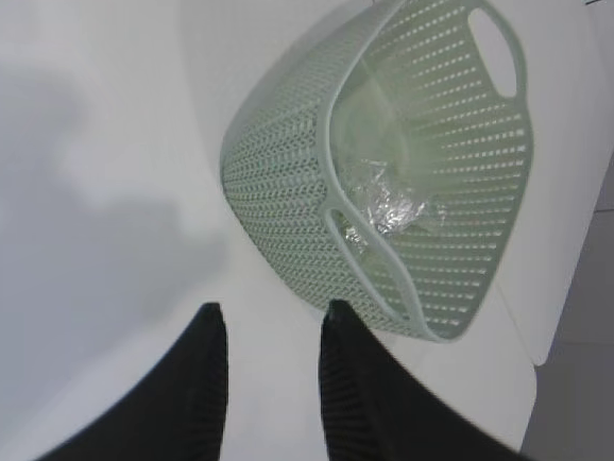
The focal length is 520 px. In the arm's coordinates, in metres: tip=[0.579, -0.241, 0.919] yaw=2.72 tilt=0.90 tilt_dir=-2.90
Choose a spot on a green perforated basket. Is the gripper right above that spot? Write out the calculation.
Green perforated basket: pixel (286, 174)
Where the gripper would land: (37, 289)
Offset right in the picture ≈ 0.079 m
Offset up in the picture ≈ 0.049 m
Picture right, in the arm's axes = (cos(yaw), sin(yaw)) = (cos(2.72), sin(2.72)) = (-0.912, 0.409)
Picture up, in the arm's axes = (-sin(yaw), cos(yaw)) = (-0.409, -0.912)
Move = offset right × picture right + offset up × picture up = 0.079 × (-0.912, 0.409) + 0.049 × (-0.409, -0.912) = (-0.092, -0.012) m
Goal = tip + move = (0.579, -0.241) + (-0.092, -0.012) = (0.487, -0.253) m
Length of the move = √((-0.092)² + (-0.012)²) = 0.093 m
Lined up (within 0.02 m)? 0.093 ≥ 0.02, so no
